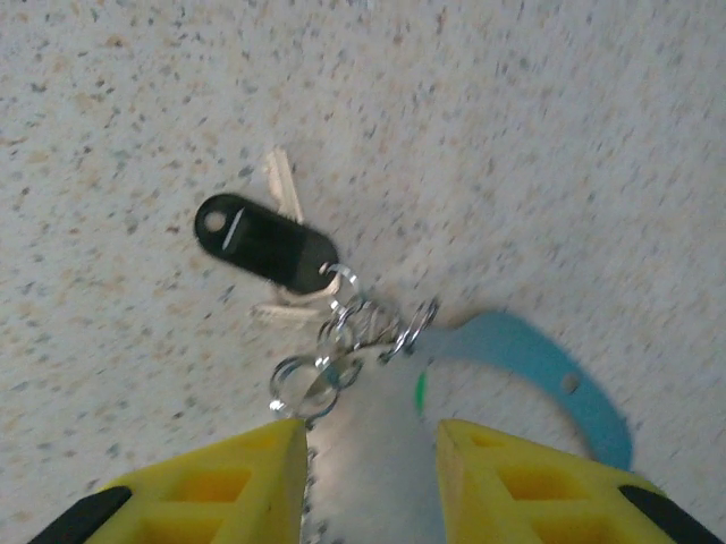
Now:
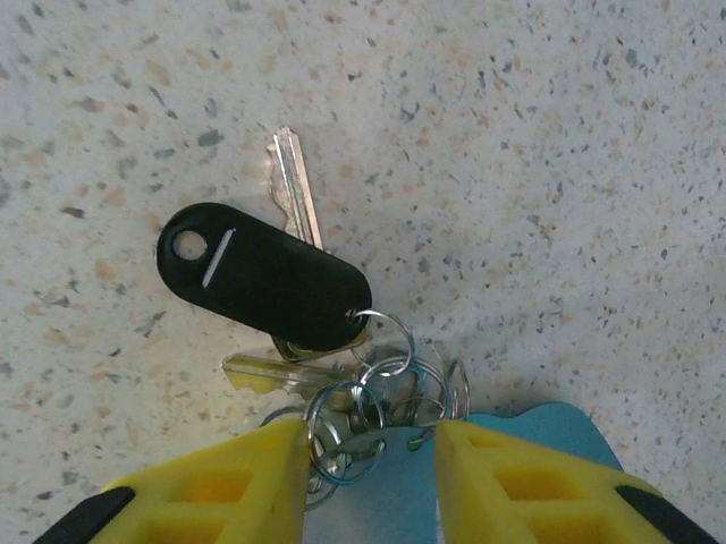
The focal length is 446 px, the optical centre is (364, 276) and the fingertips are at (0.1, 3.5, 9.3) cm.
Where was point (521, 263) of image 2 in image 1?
[474, 220]
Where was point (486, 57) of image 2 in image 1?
[415, 86]
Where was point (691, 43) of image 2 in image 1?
[569, 44]
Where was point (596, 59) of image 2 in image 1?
[496, 70]
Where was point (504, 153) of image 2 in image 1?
[443, 146]
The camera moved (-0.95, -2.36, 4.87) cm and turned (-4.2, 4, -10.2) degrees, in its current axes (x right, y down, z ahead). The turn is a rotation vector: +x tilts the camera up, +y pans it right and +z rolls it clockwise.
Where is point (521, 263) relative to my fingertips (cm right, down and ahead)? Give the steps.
Match in image 1: (474, 220)
Lens distortion: small
Corrected for the turn = (474, 220) rotated by (4.2, -4, 10.2) degrees = (454, 205)
Disparity in x = 454 − 521 = -67 px
Pixels from centre = 454 − 364 = 90 px
Depth = (focal length × move right − pixels from centre × move ahead) ÷ disparity = (446 × (-0.95) − 90 × 4.87) ÷ (-67) = (-423.7 − 438.3) ÷ (-67) = -862 ÷ (-67) = 12.9 cm
Right of the camera = (x − centre x) × depth ÷ focal length = (521 − 364) × 12.9 ÷ 446 = 4.5 cm
Down from the camera = (y − centre y) × depth ÷ focal length = (263 − 276) × 12.9 ÷ 446 = -0.4 cm
Offset = (right, down, depth) − fingertips = (4.5, -0.4, 12.9) − (0.1, 3.5, 9.3) = (4.4, -3.9, 3.6) cm
Between the fingers? no
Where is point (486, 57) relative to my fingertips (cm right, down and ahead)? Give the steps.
Match in image 1: (415, 86)
Lens distortion: small
Corrected for the turn = (415, 86) rotated by (4.2, -4, 10.2) degrees = (422, 58)
Disparity in x = 422 − 486 = -64 px
Pixels from centre = 422 − 364 = 58 px
Depth = (focal length × move right − pixels from centre × move ahead) ÷ disparity = (446 × (-0.95) − 58 × 4.87) ÷ (-64) = (-423.7 − 282.46) ÷ (-64) = -706.16 ÷ (-64) = 11.0 cm
Right of the camera = (x − centre x) × depth ÷ focal length = (486 − 364) × 11.0 ÷ 446 = 3.0 cm
Down from the camera = (y − centre y) × depth ÷ focal length = (57 − 276) × 11.0 ÷ 446 = -5.4 cm
Offset = (right, down, depth) − fingertips = (3.0, -5.4, 11.0) − (0.1, 3.5, 9.3) = (2.9, -8.9, 1.7) cm
Between the fingers? no
